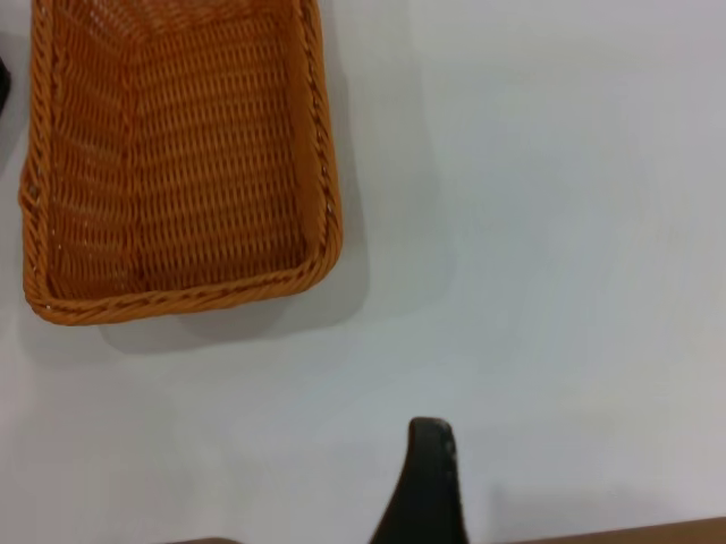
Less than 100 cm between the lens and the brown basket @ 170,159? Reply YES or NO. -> YES
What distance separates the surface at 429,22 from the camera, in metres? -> 0.538 m.
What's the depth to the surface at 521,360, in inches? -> The camera is 17.7 in from the surface at 521,360.
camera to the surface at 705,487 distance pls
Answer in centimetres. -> Roughly 41.3 cm.
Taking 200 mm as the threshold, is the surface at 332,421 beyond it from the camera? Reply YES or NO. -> YES
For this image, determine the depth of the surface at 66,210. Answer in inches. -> It's roughly 18.1 in from the lens.
